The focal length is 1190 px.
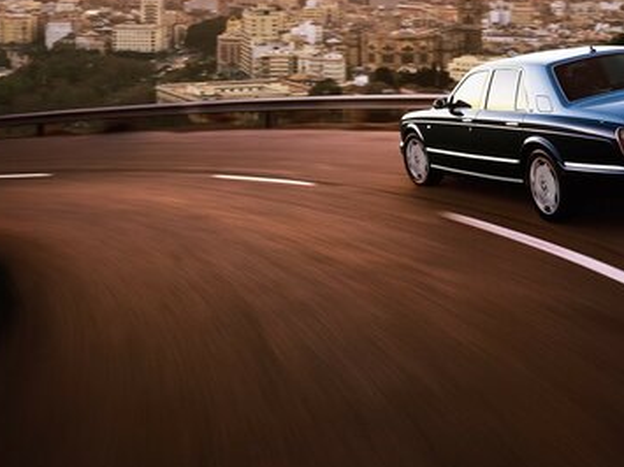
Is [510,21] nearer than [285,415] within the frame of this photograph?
No

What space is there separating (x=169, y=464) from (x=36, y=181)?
1437 centimetres

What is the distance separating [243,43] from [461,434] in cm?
2878

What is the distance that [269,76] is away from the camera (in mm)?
27868

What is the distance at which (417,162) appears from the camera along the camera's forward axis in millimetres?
13309

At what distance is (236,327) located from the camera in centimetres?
709

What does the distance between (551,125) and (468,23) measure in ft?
51.4

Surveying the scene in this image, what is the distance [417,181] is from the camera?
44.0 ft

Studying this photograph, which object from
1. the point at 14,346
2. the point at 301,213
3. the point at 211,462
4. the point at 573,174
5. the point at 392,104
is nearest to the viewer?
the point at 211,462

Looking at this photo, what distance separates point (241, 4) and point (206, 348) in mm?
38354

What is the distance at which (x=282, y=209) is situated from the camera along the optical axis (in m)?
12.4

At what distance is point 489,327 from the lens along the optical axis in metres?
6.68

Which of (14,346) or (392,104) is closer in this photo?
(14,346)

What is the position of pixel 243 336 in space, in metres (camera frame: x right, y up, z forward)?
(-0.39, -0.59, 6.85)

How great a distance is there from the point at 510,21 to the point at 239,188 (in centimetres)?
1249

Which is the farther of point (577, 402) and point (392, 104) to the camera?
point (392, 104)

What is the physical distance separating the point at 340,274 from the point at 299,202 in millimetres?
4294

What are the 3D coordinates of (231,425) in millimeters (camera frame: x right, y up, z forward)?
(-345, -823, 5133)

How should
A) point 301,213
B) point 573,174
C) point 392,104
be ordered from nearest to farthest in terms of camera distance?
point 573,174 < point 301,213 < point 392,104

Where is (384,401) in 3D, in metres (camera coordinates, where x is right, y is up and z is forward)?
(0.32, -0.76, 5.37)

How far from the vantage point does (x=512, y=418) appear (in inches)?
196

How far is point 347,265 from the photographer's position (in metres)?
8.90

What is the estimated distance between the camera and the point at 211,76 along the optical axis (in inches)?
1194
